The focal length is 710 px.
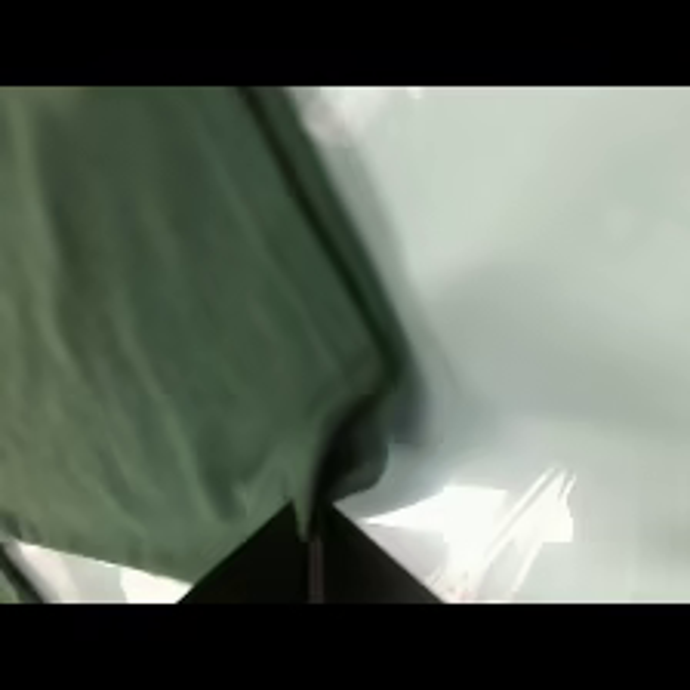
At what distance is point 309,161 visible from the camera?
0.16 m

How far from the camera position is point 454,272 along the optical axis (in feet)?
0.50

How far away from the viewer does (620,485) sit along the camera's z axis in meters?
0.15

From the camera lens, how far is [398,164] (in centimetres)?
14.8

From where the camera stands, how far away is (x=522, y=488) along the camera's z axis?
0.546ft

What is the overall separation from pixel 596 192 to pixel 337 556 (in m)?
0.09

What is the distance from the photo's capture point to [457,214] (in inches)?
5.67

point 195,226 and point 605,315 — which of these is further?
point 195,226

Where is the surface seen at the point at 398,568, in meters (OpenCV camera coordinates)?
(0.021, 0.038, 0.147)

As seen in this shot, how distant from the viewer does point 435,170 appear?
14.3 cm

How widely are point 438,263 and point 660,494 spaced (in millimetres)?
65

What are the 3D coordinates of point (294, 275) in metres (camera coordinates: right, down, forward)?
(-0.001, -0.028, 0.182)

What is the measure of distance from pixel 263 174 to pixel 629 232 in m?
0.09

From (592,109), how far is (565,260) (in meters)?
0.03

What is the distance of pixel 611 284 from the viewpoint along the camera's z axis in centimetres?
12.9

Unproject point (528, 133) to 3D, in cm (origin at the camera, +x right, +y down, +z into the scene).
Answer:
(4.1, -4.5, 12.6)

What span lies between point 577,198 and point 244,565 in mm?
96

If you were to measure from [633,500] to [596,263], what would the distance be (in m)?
0.05

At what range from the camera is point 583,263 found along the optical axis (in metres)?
0.13

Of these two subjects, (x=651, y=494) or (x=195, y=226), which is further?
(x=195, y=226)
